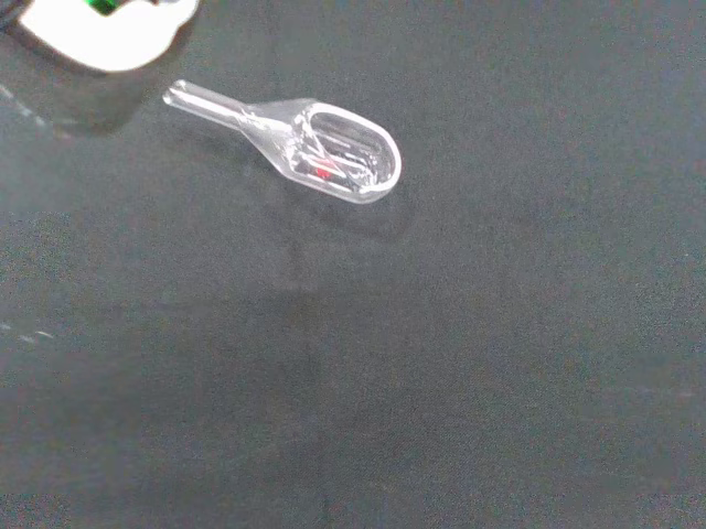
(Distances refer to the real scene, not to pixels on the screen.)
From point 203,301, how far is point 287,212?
0.056 m

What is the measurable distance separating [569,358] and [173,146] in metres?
0.200

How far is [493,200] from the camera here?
324mm

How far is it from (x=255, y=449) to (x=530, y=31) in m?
0.272

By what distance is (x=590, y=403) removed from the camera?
0.945 feet

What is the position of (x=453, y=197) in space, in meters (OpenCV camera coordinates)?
(0.047, -0.032, 0.321)

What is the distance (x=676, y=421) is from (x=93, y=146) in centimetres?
28.1

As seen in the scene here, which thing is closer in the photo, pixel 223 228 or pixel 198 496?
pixel 198 496

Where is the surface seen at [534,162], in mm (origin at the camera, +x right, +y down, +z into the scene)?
(89, -52, 339)

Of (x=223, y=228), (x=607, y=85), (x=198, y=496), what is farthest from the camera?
(x=607, y=85)

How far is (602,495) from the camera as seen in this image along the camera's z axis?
273 millimetres

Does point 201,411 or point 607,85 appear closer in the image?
point 201,411

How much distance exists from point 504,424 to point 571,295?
71 mm

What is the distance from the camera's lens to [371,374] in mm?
276

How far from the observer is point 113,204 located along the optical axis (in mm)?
290

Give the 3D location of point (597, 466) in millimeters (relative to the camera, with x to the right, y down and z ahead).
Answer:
(98, 82, 277)

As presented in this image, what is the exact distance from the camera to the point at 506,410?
279 millimetres

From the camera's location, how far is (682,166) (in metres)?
0.355

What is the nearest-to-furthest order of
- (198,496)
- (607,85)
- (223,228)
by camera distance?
(198,496) < (223,228) < (607,85)

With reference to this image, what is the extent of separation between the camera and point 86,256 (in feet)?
0.912

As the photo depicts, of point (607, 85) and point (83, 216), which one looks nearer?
point (83, 216)

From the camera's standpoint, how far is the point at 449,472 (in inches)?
10.43
